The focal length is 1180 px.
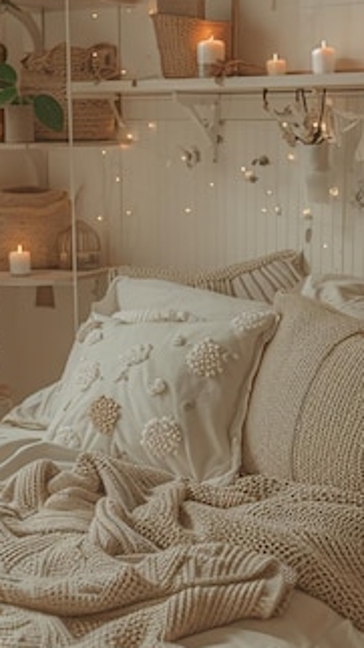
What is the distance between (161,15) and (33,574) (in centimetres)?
163

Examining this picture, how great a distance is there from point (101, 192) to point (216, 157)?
16.4 inches

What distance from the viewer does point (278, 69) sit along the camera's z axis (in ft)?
9.29

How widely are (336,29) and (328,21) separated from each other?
0.03 meters

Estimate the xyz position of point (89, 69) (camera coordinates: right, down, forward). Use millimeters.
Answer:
(-251, -691, 3238)

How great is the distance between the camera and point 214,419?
2.40 m

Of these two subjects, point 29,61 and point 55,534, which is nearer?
point 55,534

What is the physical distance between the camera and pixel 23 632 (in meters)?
1.55

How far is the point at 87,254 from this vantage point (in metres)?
3.30

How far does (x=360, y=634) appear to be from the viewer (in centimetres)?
171

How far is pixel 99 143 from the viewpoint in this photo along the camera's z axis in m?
3.25

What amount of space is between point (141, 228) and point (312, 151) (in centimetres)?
64

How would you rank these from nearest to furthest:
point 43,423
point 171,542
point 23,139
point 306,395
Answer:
point 171,542, point 306,395, point 43,423, point 23,139

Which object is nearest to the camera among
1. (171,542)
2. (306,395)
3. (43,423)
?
(171,542)

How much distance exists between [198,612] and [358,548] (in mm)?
356

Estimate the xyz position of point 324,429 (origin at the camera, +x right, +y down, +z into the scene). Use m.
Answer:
(0.27, 0.20, 2.19)

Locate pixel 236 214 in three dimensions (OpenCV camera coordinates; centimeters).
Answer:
(14, -28, 306)

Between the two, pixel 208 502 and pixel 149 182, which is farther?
pixel 149 182

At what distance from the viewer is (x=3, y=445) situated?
7.78ft

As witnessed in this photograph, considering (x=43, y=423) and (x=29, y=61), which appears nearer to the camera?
(x=43, y=423)

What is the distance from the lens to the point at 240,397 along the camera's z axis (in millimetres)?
2439

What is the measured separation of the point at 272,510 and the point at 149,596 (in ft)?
1.32

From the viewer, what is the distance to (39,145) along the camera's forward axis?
325cm
